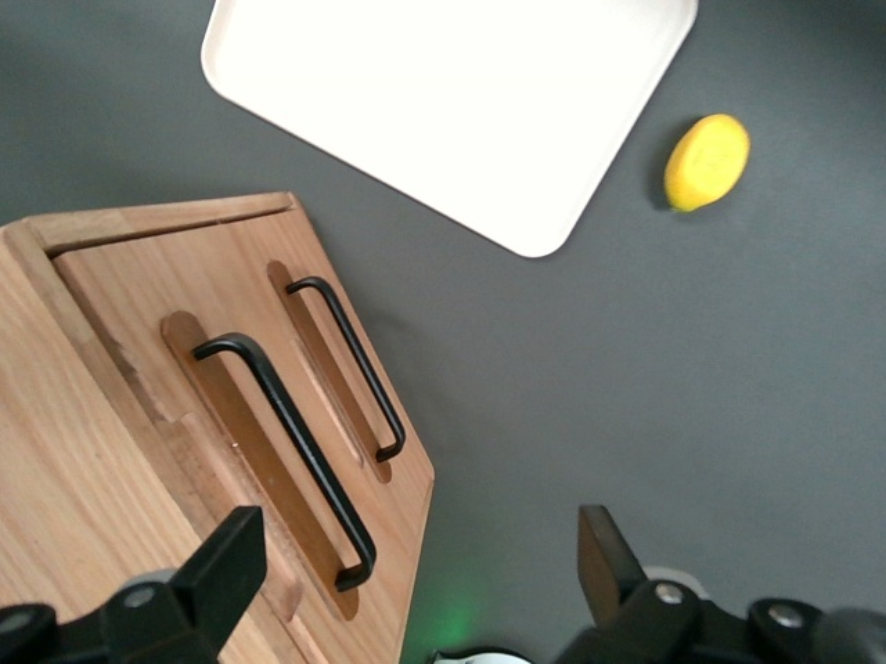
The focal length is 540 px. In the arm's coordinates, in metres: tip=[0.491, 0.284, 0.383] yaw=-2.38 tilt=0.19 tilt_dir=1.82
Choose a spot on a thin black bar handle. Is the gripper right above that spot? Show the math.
Thin black bar handle: at (236, 342)
Going straight down, the gripper lands at: (478, 270)
Gap right in the image ≈ -0.113 m
Gap up in the image ≈ 0.012 m (measured parallel to the ground, though from here the point appears below the landing spot)
Image right, in the arm's axes = (cos(yaw), sin(yaw)) = (cos(-2.38), sin(-2.38)) = (-0.724, -0.690)
Image up, in the arm's axes = (-sin(yaw), cos(yaw)) = (0.690, -0.724)
Move = gap right × image right + gap up × image up = -0.113 × (-0.724, -0.690) + 0.012 × (0.690, -0.724) = (0.090, 0.069) m
Goal = tip + move = (0.491, 0.284) + (0.090, 0.069) = (0.581, 0.353) m
Length of the move = √(0.090² + 0.069²) = 0.113 m
Lined up (within 0.02 m)? 0.113 ≥ 0.02, so no
